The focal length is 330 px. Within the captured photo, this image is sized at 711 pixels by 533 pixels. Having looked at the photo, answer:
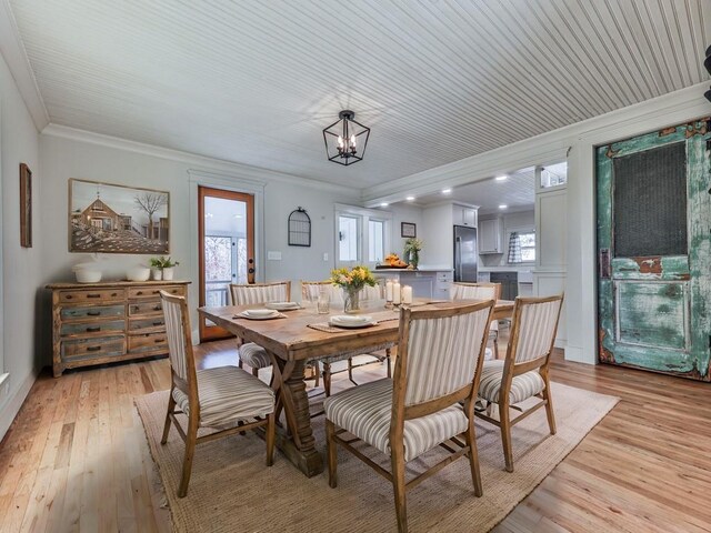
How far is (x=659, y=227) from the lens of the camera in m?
3.15

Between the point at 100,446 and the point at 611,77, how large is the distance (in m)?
4.44

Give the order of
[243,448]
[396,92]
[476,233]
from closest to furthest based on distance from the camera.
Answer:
[243,448] < [396,92] < [476,233]

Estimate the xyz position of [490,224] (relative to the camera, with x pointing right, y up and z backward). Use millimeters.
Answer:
(3411, 1053, -8461)

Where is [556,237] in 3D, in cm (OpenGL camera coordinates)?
(251, 37, -418)

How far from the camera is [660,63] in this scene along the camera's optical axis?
254 cm

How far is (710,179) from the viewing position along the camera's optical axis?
287 cm

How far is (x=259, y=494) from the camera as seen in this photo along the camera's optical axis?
1520 millimetres

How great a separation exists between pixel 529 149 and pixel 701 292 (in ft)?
7.10

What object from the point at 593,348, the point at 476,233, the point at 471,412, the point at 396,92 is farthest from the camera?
the point at 476,233

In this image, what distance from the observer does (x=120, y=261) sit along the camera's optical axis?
396 centimetres

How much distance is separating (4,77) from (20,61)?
0.19 meters

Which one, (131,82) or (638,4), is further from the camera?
(131,82)

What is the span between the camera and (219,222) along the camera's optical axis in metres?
4.84

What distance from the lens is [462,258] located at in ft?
23.5

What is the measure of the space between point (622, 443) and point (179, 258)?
4.70 m

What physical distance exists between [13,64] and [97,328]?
2326 mm

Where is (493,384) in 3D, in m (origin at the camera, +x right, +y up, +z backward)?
(0.73, -0.62, -1.77)

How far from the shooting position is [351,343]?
4.96 ft

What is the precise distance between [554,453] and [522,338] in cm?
71

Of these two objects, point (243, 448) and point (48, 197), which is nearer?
point (243, 448)

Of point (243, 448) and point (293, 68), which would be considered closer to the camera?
point (243, 448)

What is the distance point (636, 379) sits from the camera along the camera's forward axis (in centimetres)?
305
